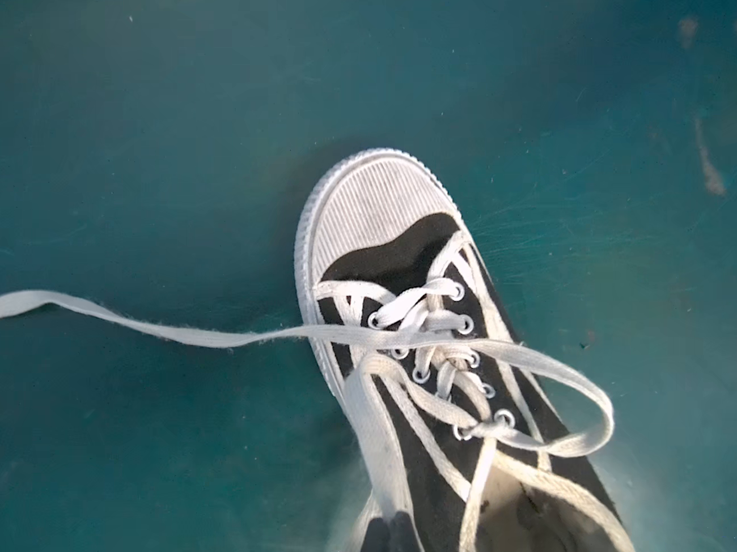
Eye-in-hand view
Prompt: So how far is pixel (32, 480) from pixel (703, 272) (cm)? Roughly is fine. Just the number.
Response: 39

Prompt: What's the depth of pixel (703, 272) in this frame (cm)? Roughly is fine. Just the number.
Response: 23

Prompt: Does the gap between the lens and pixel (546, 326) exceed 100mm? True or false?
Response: True.

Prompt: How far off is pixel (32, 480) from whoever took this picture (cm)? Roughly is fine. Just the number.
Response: 18

